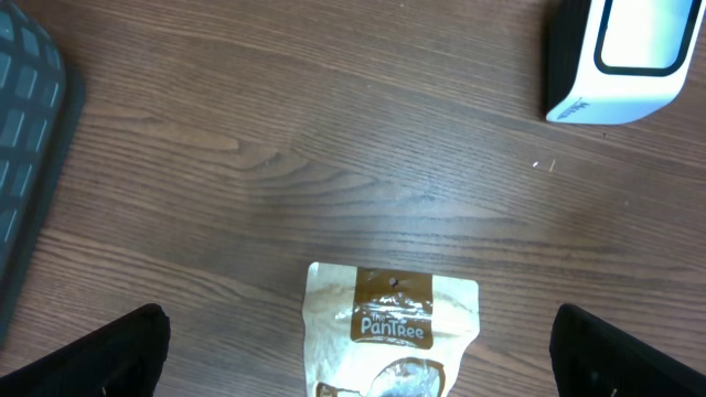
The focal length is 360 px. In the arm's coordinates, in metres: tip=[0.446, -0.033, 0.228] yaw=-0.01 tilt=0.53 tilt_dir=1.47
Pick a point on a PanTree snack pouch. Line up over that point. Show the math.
PanTree snack pouch: pixel (393, 323)
Spot straight below the gripper: (338, 254)
Offset right in the image ≈ 0.048 m
Offset up in the image ≈ -0.058 m
Image right, in the arm's axes = (cos(yaw), sin(yaw)) = (cos(-0.01), sin(-0.01)) = (1.000, -0.010)
Image up, in the arm's axes = (-sin(yaw), cos(yaw)) = (0.010, 1.000)
Move = offset right · image right + offset up · image up = 0.048 · (1.000, -0.010) + (-0.058) · (0.010, 1.000) = (0.047, -0.058) m
Goal = tip + move = (0.446, -0.033) + (0.047, -0.058) = (0.493, -0.091) m
Distance to move = √(0.047² + (-0.058)²) = 0.075 m
Already lined up (within 0.02 m)? 0.075 ≥ 0.02, so no
